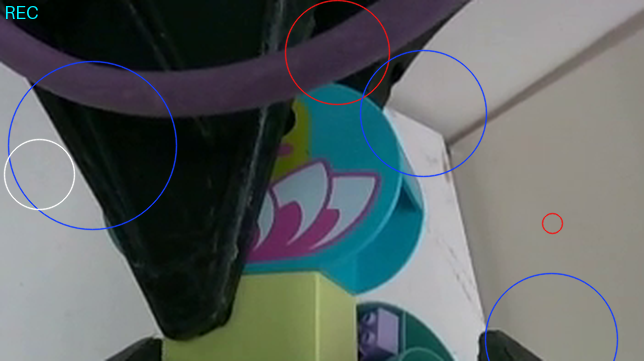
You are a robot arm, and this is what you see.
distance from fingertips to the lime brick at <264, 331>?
1.8 centimeters.
